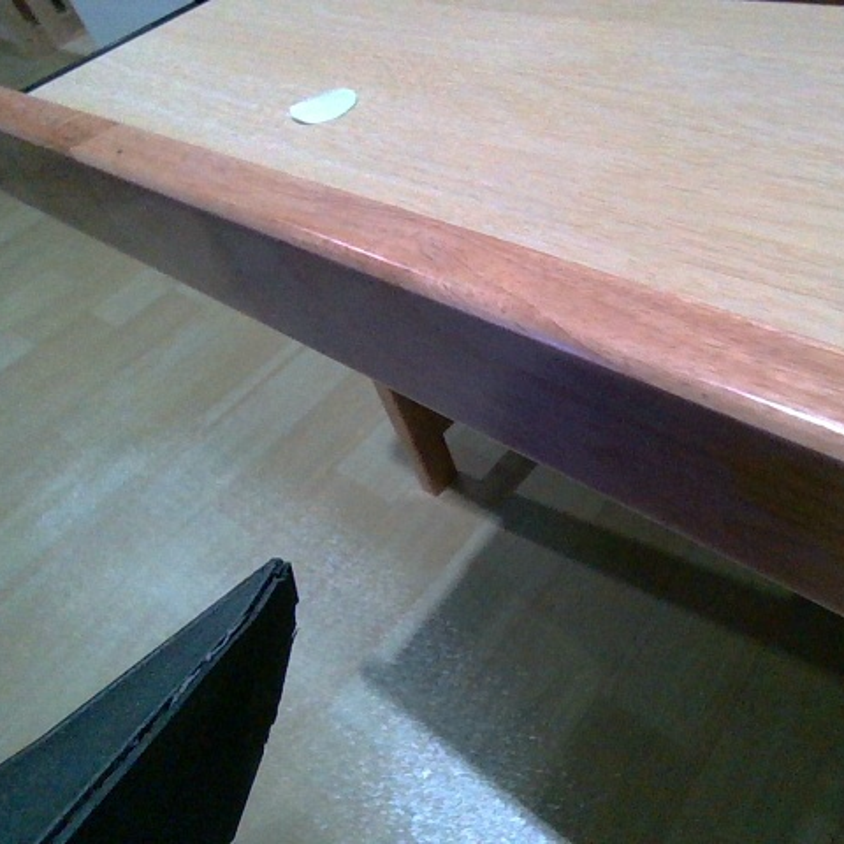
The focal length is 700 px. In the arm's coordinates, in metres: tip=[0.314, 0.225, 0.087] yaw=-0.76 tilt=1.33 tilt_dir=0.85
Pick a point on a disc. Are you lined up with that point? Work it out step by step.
Disc: at (320, 106)
Going straight down, the gripper lands at: (578, 628)
Error right in the image ≈ -0.082 m
Error up in the image ≈ 0.207 m
Image right, in the arm's axes = (cos(yaw), sin(yaw)) = (cos(-0.76), sin(-0.76)) = (0.725, -0.689)
Image up, in the arm's axes = (-sin(yaw), cos(yaw)) = (0.689, 0.725)
Move = error right * image right + error up * image up = -0.082 * (0.725, -0.689) + 0.207 * (0.689, 0.725) = (0.083, 0.207) m
Goal = tip + move = (0.314, 0.225) + (0.083, 0.207) = (0.397, 0.432) m
Distance to move = sqrt(0.083^2 + 0.207^2) = 0.223 m
Lined up (within 0.02 m)? 0.223 >= 0.02, so no
